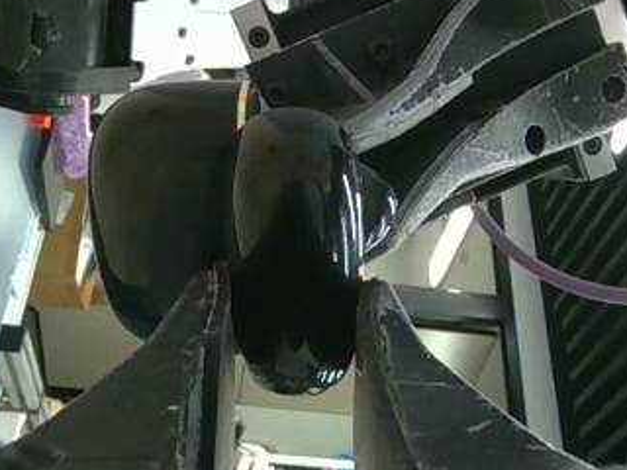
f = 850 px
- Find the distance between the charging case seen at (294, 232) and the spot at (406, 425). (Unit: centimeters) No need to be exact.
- approx. 5 cm
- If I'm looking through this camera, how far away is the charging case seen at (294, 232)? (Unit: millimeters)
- approx. 128 mm
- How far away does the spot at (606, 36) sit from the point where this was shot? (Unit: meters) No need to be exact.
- approx. 0.25 m
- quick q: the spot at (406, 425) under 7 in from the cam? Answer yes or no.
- yes
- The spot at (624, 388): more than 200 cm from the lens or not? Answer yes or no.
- yes
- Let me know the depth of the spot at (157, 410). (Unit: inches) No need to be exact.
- approx. 3 in
